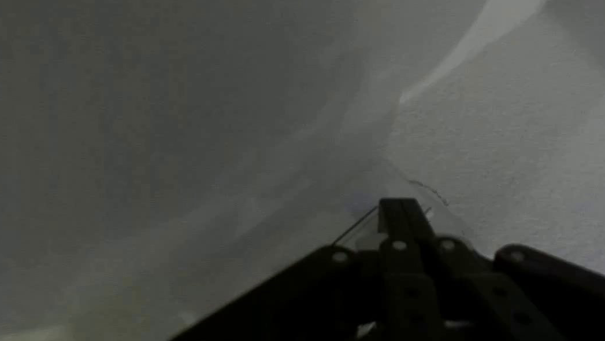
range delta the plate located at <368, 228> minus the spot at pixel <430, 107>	-62 mm
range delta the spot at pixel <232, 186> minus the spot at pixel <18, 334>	35 mm
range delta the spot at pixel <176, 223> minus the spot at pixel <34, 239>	42 mm
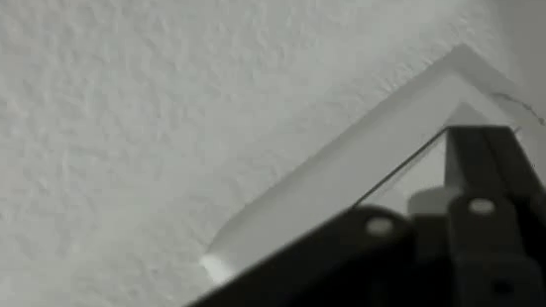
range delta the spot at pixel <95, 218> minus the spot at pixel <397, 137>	-32 mm
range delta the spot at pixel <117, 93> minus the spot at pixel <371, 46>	-77 mm
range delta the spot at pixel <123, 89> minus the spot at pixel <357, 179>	-50 mm
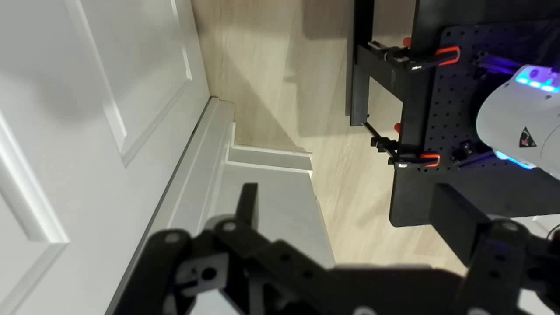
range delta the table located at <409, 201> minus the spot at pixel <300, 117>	-700 mm
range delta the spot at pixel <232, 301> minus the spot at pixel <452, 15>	-423 mm
